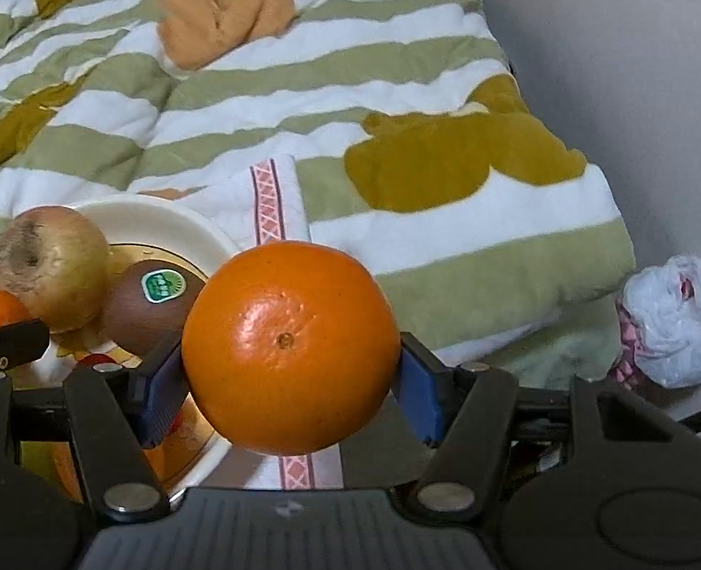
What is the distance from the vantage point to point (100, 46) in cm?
73.4

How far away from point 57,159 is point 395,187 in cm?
40.6

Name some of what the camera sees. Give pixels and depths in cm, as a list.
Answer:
- large glossy orange [291,346]: 11.5 cm

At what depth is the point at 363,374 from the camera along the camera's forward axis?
0.393 feet

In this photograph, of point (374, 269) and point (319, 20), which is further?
point (319, 20)

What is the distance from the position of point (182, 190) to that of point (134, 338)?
1.132ft

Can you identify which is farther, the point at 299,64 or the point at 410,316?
the point at 299,64

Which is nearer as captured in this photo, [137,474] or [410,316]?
[137,474]

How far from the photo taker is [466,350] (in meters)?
0.46

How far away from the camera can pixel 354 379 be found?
0.390ft

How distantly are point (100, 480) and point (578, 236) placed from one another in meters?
0.44

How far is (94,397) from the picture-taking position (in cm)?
8.3

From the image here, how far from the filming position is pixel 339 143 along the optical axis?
1.787 ft

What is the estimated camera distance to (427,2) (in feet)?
2.42

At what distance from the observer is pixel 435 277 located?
1.475 ft

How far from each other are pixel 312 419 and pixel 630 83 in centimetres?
72.9

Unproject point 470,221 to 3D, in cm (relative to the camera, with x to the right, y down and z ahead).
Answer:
(10.2, -5.2, 44.7)

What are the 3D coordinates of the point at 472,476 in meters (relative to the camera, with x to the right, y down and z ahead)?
(0.017, 0.026, 0.068)
